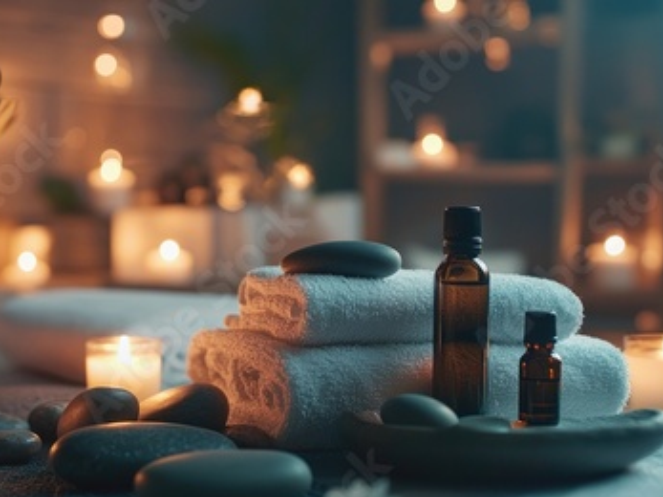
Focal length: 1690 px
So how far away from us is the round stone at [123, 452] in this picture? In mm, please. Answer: 983
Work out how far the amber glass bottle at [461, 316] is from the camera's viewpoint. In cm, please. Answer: 106.0
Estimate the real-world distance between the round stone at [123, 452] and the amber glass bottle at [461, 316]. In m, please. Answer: 0.235
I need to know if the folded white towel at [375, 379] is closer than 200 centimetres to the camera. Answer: yes
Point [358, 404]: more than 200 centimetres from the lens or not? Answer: no
